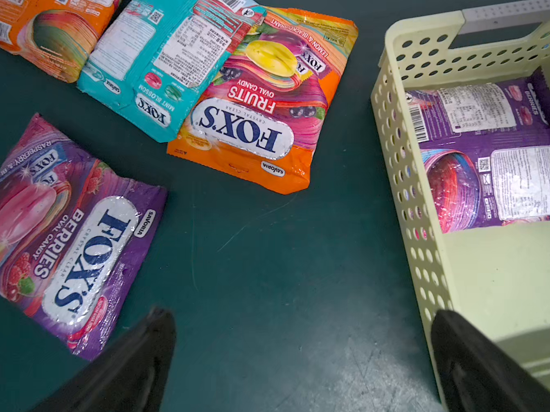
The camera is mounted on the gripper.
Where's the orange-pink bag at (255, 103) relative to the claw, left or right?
left

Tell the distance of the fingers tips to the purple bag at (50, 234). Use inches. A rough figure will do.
9

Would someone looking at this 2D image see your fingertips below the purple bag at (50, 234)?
yes

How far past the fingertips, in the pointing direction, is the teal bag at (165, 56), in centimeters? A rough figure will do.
21

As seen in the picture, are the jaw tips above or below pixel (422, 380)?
above

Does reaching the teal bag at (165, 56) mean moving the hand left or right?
left

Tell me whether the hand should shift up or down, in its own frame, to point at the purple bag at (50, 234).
down

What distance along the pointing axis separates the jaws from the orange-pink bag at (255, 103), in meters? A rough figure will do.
0.19

